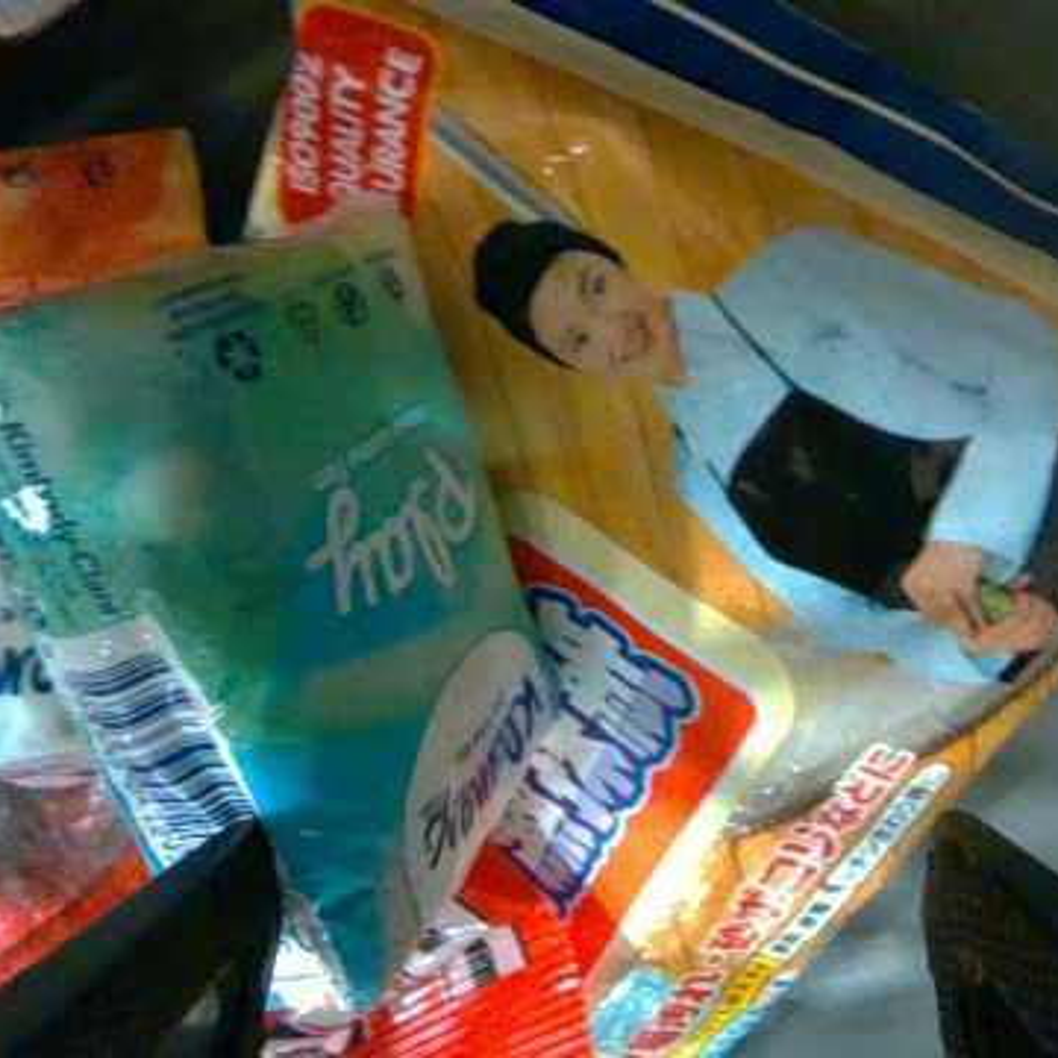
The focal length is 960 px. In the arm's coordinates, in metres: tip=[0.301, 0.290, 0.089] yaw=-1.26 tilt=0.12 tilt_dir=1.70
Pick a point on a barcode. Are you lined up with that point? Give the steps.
Barcode: pixel (145, 709)
Going straight down, the gripper lands at: (627, 697)
Offset right in the picture ≈ -0.040 m
Offset up in the picture ≈ 0.019 m
Picture right, in the arm's axes = (cos(yaw), sin(yaw)) = (cos(-1.26), sin(-1.26)) = (0.306, -0.952)
Picture up, in the arm's axes = (-sin(yaw), cos(yaw)) = (0.952, 0.306)
Move = offset right * picture right + offset up * picture up = -0.040 * (0.306, -0.952) + 0.019 * (0.952, 0.306) = (0.006, 0.044) m
Goal = tip + move = (0.301, 0.290) + (0.006, 0.044) = (0.307, 0.334) m
Length of the move = sqrt(0.006^2 + 0.044^2) = 0.044 m
Lined up (within 0.02 m)? 0.044 >= 0.02, so no
